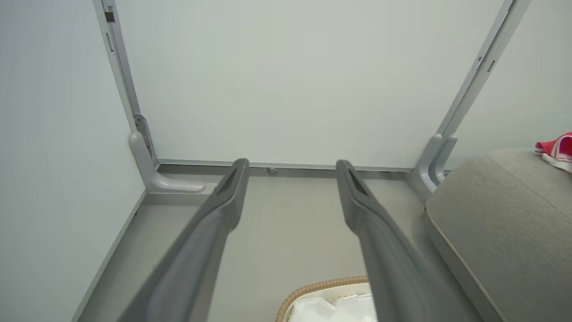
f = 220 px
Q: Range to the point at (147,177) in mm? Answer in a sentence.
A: The z-distance from the camera to the point at (147,177) is 530 mm.
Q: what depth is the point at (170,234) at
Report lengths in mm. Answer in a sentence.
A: The estimated depth of the point at (170,234) from the camera is 545 mm.
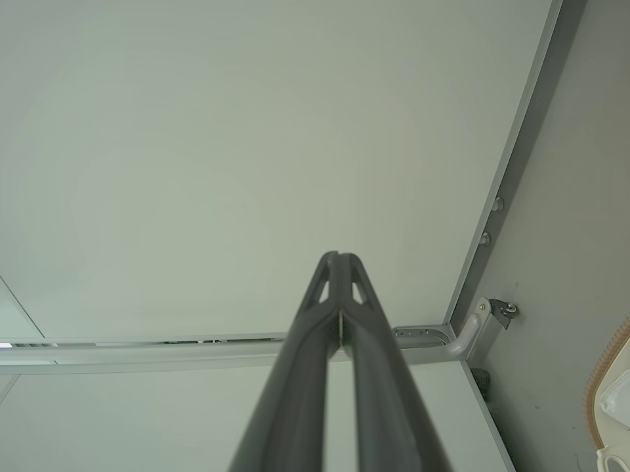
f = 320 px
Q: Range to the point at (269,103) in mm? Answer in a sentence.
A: The z-distance from the camera to the point at (269,103) is 552 mm.
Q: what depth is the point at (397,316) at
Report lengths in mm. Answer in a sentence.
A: The estimated depth of the point at (397,316) from the camera is 855 mm.
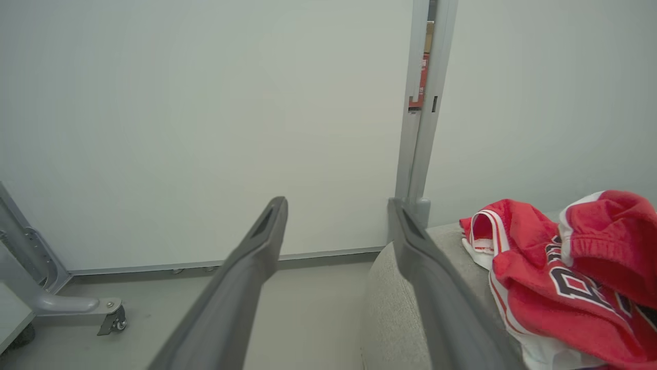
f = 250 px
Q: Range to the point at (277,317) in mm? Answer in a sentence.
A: The z-distance from the camera to the point at (277,317) is 596 mm.
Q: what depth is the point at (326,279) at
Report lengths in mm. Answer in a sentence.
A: The estimated depth of the point at (326,279) from the camera is 685 mm.
